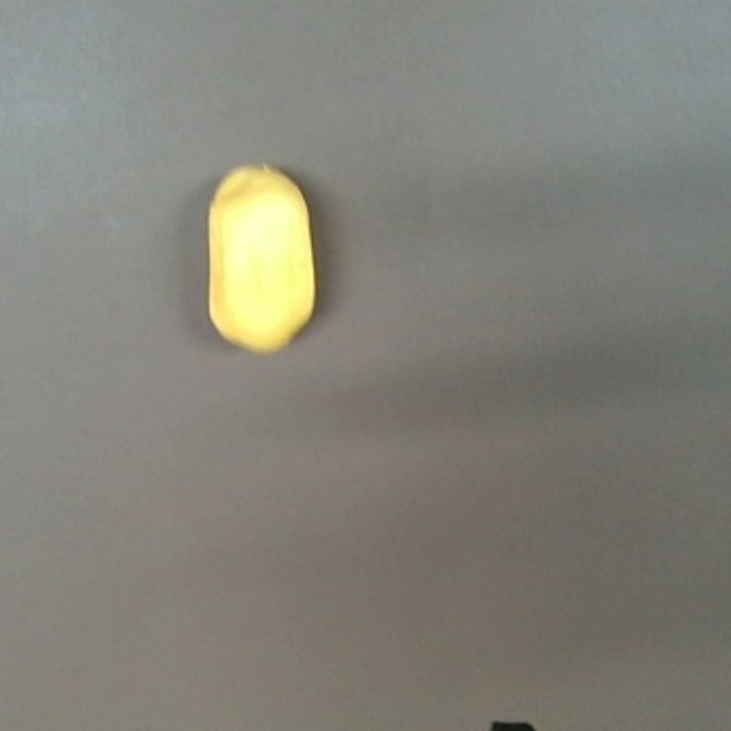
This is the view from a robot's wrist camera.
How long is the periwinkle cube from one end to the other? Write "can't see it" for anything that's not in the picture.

can't see it

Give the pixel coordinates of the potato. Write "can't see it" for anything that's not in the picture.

column 258, row 258

